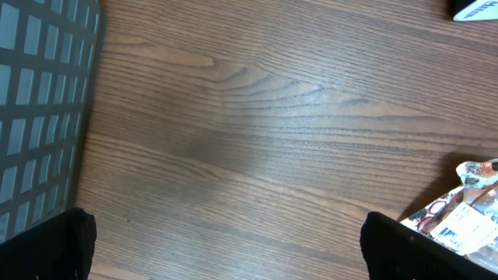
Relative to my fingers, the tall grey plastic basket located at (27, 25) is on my left.
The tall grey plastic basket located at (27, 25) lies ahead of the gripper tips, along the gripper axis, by 5in.
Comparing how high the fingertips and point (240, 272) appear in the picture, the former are higher.
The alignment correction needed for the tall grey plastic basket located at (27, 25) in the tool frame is 5in left and 2in up.
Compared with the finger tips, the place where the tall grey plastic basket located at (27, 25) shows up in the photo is higher.
